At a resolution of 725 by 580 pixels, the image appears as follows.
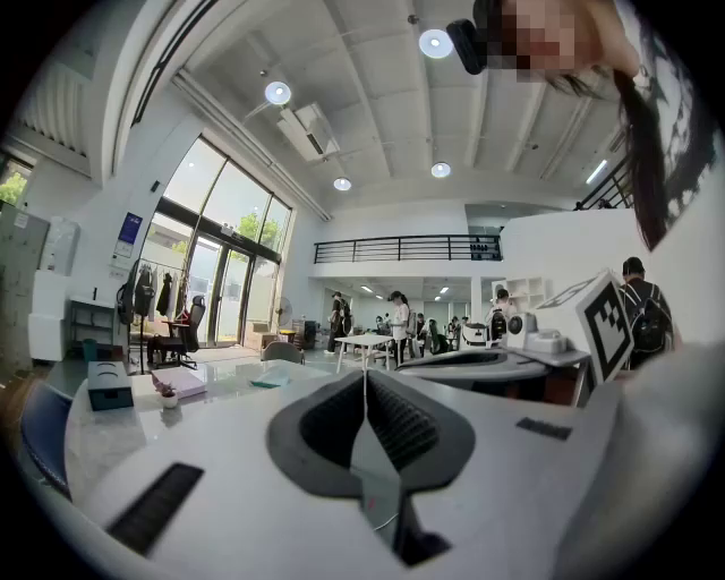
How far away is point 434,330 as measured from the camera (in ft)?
11.633

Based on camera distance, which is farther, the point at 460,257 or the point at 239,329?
the point at 460,257

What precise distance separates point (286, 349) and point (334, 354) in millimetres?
2999

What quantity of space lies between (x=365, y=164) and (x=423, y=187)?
2062mm

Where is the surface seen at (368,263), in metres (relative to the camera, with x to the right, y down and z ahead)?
(0.161, -0.739, 5.176)

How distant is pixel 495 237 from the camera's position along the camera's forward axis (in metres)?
4.244

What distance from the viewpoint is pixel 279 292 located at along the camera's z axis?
14.923 feet

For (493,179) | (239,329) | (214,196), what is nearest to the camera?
(214,196)

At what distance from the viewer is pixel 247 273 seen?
383.2 centimetres

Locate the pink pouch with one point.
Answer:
[182,383]

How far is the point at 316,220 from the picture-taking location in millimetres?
5930

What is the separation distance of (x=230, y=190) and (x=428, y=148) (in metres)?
5.348

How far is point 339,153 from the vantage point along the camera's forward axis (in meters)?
4.400

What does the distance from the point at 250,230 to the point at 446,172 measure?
17.574ft

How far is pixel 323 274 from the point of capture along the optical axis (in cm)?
557.9

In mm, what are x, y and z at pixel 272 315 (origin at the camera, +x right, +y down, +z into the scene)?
(-2547, 787, 4420)

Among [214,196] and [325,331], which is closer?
[214,196]

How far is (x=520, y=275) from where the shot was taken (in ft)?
10.829
